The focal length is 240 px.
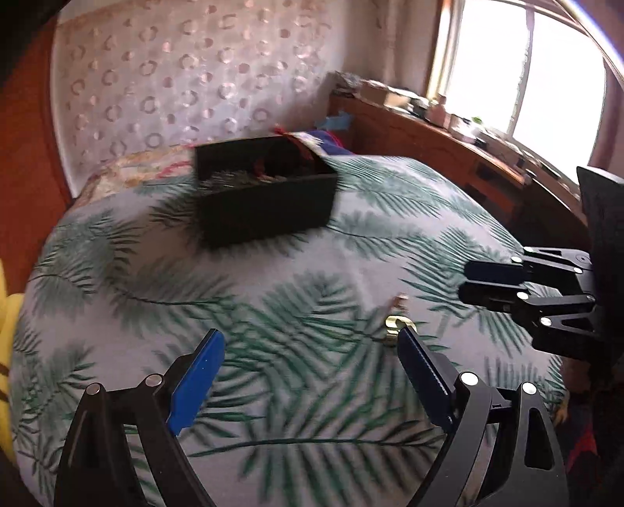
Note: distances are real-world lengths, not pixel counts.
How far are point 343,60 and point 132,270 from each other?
7.844 ft

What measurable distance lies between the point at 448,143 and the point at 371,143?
2.179 ft

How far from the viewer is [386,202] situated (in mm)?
285

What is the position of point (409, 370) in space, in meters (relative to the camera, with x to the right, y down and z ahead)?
(0.044, 0.047, 0.094)

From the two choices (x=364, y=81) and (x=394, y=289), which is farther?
(x=364, y=81)

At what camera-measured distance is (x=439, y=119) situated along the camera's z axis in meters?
1.244

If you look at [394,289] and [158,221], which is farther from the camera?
[158,221]

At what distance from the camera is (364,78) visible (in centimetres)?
164.7

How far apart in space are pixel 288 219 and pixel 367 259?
7.9 cm

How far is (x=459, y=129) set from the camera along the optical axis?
108.3cm

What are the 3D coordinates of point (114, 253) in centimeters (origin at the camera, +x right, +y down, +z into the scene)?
(-19.6, -1.2, 17.8)

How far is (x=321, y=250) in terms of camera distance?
211 millimetres

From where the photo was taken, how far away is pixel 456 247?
24.2 cm

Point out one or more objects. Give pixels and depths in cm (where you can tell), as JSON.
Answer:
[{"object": "bedspread", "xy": [156, 293], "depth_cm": 15.9}, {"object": "gold ring", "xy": [398, 324]}]

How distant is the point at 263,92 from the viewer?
62.18 inches

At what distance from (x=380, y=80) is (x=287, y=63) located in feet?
2.640

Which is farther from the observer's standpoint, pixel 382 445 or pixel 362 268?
pixel 362 268

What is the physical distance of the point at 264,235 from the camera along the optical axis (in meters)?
0.210
